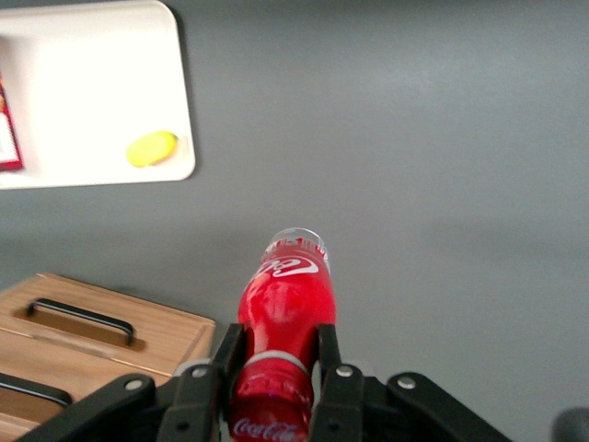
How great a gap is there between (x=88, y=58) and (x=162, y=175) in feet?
0.67

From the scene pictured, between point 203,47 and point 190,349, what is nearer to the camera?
point 203,47

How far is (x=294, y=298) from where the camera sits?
151 millimetres

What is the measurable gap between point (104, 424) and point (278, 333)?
0.06m

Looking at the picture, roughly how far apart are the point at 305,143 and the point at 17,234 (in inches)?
21.10

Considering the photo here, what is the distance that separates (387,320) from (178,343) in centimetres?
37.0

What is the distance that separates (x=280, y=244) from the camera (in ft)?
0.69

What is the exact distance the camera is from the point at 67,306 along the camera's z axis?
0.57 m

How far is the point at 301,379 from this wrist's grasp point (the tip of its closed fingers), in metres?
0.04

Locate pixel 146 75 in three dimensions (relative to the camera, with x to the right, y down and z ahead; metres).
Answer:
(-0.234, -0.225, 0.543)

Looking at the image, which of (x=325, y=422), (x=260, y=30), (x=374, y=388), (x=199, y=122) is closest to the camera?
(x=325, y=422)

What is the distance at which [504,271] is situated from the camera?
0.61 meters

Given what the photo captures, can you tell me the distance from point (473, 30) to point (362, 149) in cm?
23.1

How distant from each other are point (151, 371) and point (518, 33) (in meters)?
0.73

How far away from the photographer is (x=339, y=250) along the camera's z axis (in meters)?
0.61

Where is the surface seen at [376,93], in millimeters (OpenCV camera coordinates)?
(120, -196, 541)

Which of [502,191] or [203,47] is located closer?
[203,47]

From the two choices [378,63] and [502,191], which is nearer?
[378,63]

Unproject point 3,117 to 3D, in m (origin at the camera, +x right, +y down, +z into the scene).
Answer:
(-0.457, -0.161, 0.543)

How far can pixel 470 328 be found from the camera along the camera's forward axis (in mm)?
647

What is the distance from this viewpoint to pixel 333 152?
0.57 m

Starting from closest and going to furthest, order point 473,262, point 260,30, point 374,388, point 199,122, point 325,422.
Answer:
point 325,422 → point 374,388 → point 260,30 → point 199,122 → point 473,262

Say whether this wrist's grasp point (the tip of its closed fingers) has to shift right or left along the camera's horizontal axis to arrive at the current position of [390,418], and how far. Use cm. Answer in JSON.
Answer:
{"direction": "right", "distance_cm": 3.4}

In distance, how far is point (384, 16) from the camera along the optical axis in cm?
51.1

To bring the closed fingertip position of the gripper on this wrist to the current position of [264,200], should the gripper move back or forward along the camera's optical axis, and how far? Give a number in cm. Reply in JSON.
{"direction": "forward", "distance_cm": 43.9}

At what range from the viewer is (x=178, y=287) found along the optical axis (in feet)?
2.12

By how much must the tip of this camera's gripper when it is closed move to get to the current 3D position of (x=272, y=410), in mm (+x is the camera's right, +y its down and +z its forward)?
(2, 5, -46)
